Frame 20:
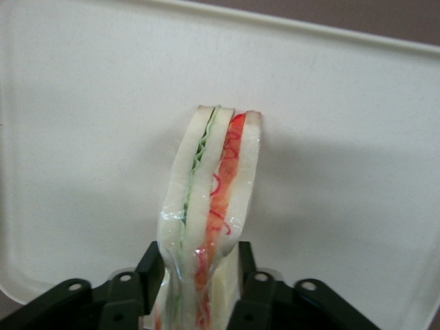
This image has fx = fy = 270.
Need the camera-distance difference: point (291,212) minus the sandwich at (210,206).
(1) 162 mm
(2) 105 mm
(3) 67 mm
3
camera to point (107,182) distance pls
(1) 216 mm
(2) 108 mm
1
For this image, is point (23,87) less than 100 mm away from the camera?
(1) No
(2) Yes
1
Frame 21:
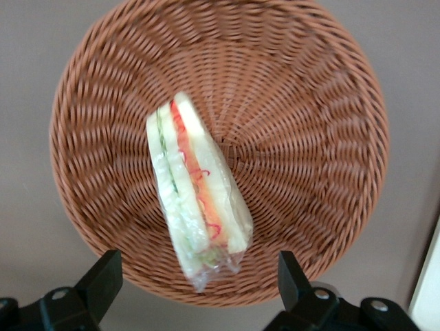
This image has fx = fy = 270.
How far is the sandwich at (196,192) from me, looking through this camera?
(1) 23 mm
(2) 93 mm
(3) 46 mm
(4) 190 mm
4
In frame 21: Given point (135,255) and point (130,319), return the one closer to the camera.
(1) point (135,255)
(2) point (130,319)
1
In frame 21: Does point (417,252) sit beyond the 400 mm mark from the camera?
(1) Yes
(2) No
2
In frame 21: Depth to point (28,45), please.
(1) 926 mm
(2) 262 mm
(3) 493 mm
2
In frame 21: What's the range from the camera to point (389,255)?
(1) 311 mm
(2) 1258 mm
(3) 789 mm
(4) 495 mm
1
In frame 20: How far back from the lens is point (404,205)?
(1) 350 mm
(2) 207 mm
2
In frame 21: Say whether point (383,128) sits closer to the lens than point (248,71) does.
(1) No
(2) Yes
2
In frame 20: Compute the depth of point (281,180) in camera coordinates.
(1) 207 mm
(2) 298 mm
1
